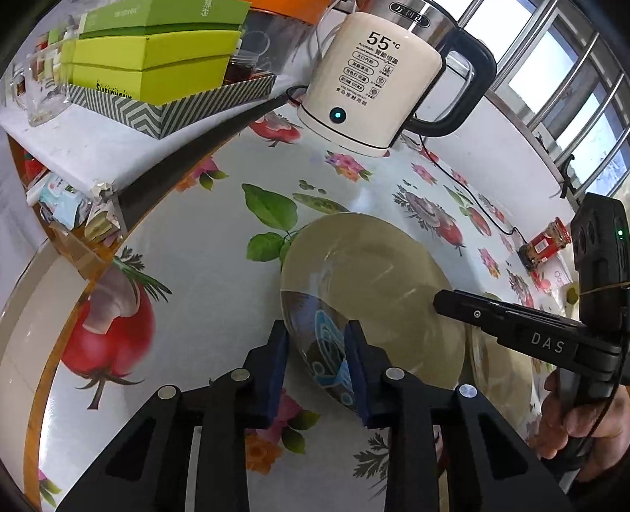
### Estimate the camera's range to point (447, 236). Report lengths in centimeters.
Maybe 27.0 centimeters.

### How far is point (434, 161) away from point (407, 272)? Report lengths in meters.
About 0.369 meters.

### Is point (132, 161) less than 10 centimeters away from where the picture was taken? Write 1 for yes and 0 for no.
0

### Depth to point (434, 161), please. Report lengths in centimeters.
About 43.3 centimeters from the camera.

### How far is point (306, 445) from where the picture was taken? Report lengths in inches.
It's roughly 3.9 inches from the lens.

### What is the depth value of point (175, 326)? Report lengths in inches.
I'd estimate 4.3 inches.

